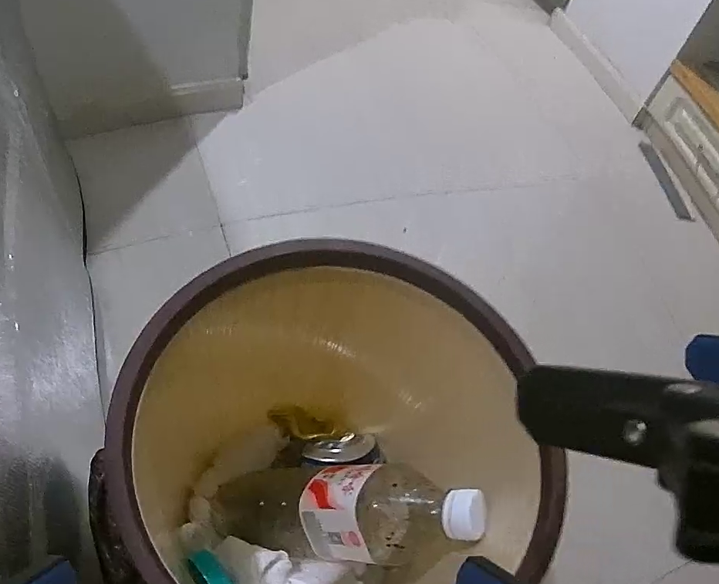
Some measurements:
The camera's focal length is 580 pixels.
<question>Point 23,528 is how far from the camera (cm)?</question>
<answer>31.3 cm</answer>
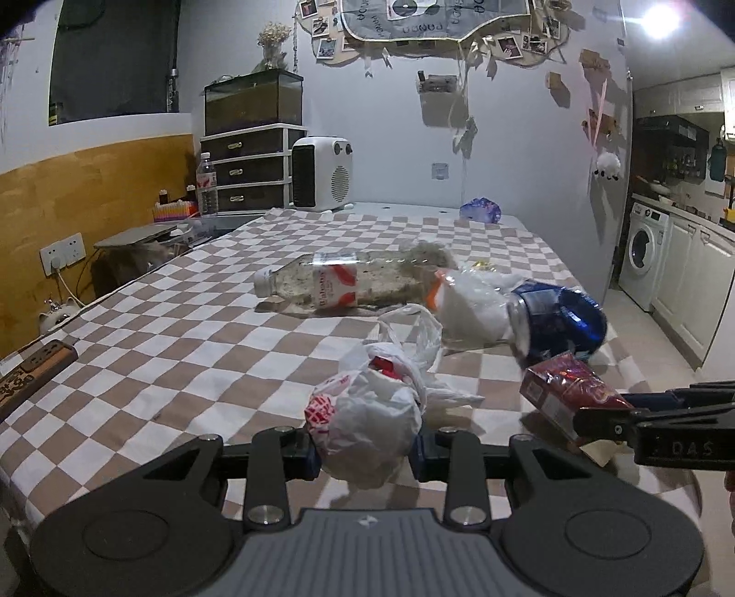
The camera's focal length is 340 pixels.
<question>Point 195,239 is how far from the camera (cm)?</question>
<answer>90.0 cm</answer>
